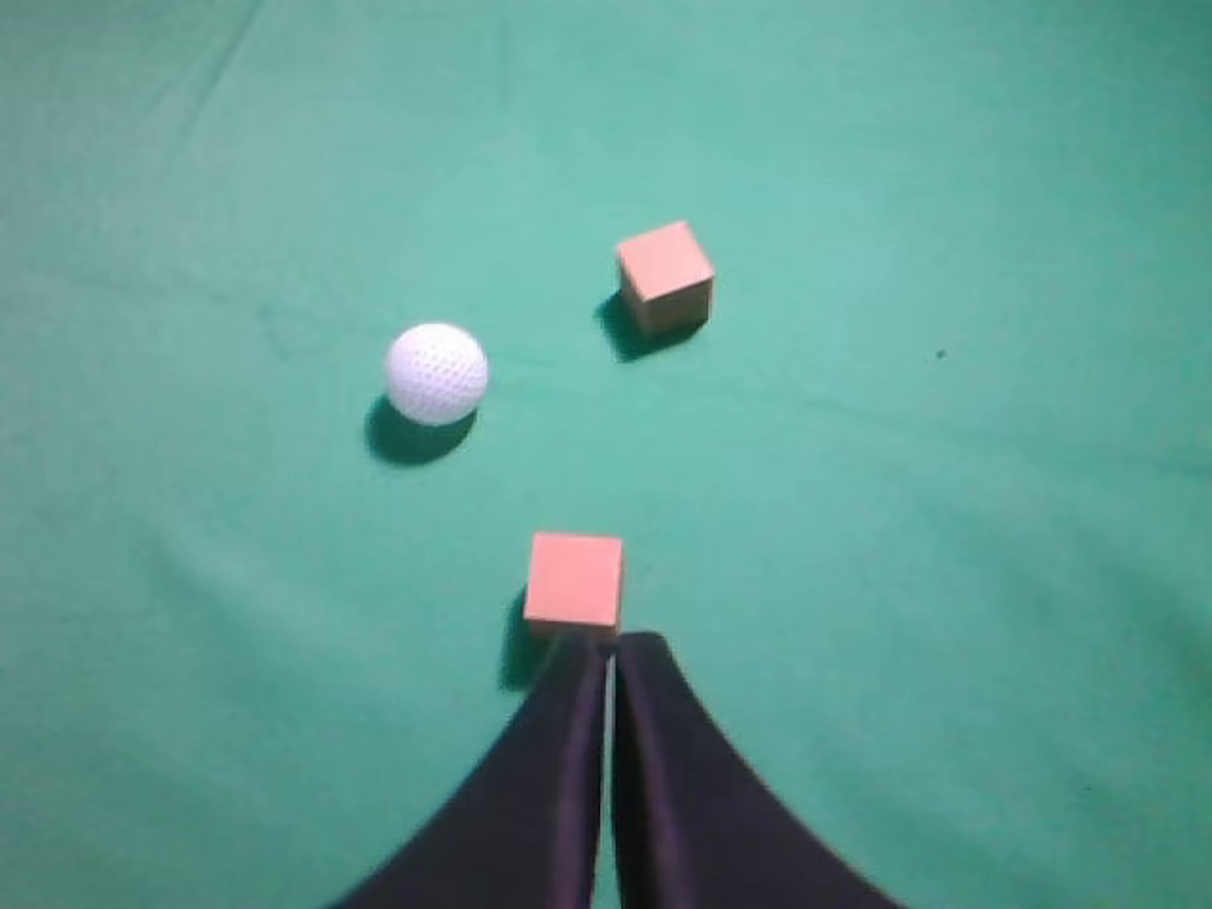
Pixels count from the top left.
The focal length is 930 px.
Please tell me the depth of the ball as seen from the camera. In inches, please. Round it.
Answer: 14
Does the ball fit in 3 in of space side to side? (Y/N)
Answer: Y
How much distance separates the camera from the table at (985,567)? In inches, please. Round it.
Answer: 13
